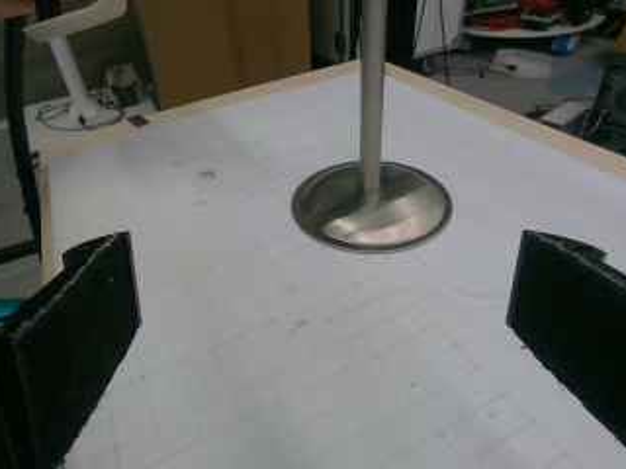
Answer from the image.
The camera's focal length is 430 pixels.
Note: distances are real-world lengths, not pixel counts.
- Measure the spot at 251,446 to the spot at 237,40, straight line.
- That's roughly 1.870 m.
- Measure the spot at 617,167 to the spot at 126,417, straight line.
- That's roughly 0.489 m.
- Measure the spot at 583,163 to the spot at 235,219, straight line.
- That's roughly 0.348 m.
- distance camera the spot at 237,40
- Close to 1.810 m.
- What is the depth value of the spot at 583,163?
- 0.442 m, roughly.
